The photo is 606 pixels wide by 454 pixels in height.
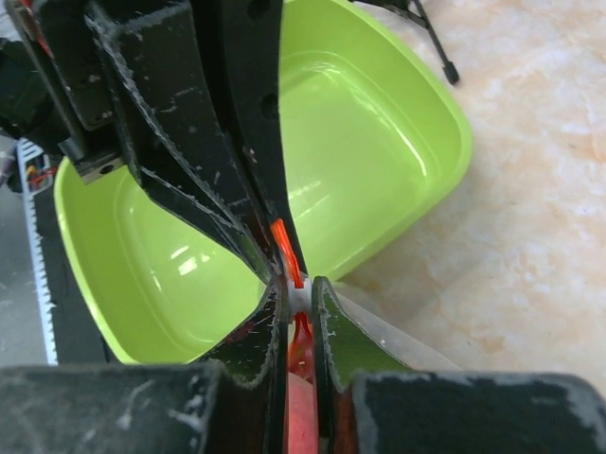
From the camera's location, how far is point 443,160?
0.37 metres

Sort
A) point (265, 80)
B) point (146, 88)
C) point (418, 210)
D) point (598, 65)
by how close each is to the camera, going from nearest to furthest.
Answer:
point (146, 88), point (265, 80), point (418, 210), point (598, 65)

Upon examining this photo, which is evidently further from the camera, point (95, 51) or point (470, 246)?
point (470, 246)

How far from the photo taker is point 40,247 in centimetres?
48.6

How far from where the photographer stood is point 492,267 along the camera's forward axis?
0.36 m

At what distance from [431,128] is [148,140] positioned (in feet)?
0.99

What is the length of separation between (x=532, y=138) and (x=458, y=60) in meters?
0.12

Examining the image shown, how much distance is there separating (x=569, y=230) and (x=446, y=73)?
201mm

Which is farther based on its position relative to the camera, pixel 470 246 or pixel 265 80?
pixel 470 246

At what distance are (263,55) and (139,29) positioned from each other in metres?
0.04

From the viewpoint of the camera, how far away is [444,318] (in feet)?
1.17

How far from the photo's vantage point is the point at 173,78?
0.11 meters

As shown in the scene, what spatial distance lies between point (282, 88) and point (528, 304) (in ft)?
1.12

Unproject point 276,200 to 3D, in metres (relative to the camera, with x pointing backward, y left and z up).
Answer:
(-0.148, 0.010, 0.010)

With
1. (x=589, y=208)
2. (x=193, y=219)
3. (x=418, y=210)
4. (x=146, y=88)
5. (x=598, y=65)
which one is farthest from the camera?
(x=598, y=65)

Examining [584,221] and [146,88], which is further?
[584,221]

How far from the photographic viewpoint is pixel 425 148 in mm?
403

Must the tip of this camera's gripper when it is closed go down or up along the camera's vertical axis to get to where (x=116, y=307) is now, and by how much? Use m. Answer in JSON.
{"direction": "down", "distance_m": 0.051}

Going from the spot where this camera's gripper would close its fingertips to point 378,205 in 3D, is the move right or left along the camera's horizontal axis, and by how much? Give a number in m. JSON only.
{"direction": "right", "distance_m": 0.074}

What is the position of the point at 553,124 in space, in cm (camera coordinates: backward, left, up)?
(-38.9, -24.4, 10.0)

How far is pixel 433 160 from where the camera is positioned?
0.39 meters

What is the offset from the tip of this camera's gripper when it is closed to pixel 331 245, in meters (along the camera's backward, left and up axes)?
(-0.253, -0.028, 0.003)

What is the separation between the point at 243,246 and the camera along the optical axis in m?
0.16

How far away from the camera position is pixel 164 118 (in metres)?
0.11

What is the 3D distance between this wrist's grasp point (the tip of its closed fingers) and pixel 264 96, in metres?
0.07

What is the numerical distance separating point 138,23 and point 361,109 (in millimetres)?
378

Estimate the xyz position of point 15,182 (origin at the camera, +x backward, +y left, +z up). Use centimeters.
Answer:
(-53.4, 37.0, 5.8)
